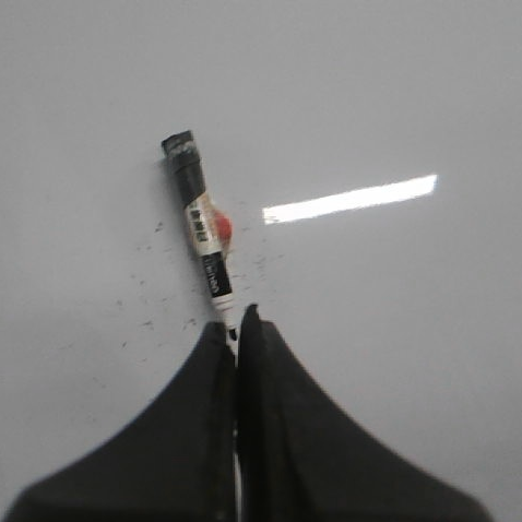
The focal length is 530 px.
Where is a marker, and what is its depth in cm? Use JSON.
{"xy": [179, 146], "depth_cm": 33.5}
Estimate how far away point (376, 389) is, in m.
0.361
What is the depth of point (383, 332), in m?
0.362
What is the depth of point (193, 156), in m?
0.336
